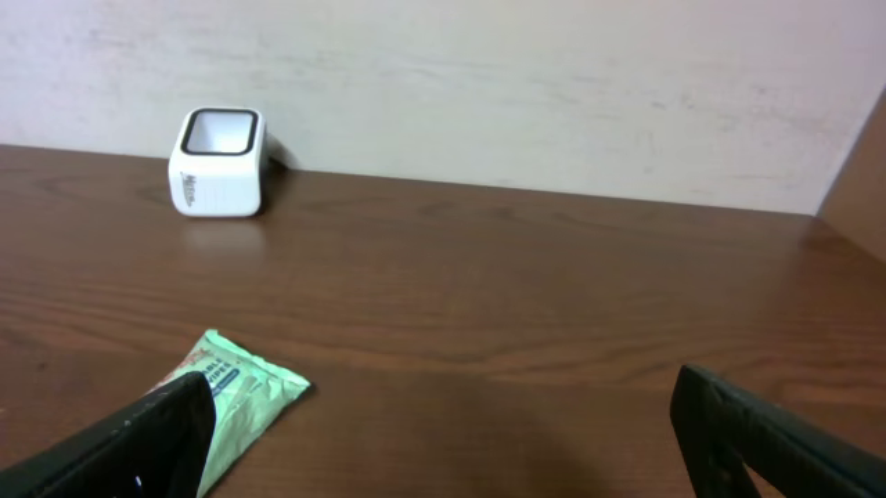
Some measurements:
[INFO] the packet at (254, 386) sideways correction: Left 0.108 m.
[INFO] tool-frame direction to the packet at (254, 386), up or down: Down.
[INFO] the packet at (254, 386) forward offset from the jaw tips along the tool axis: 0.129 m.
